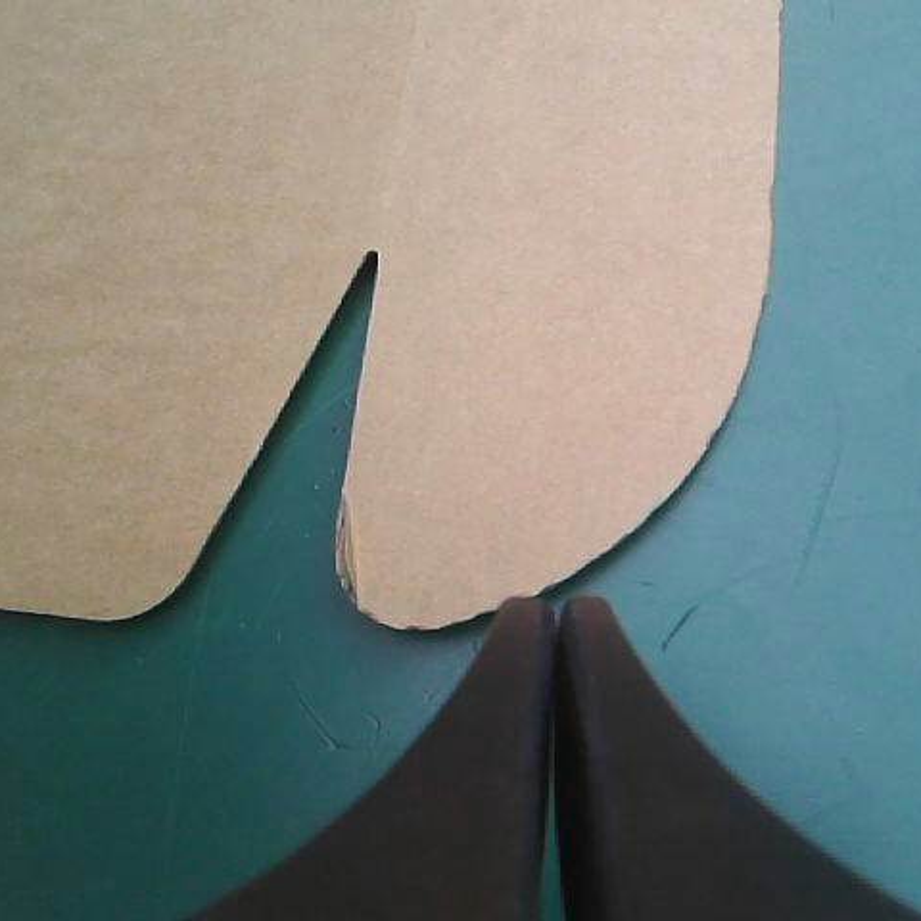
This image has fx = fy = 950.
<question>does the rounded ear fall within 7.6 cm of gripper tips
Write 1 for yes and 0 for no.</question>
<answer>0</answer>
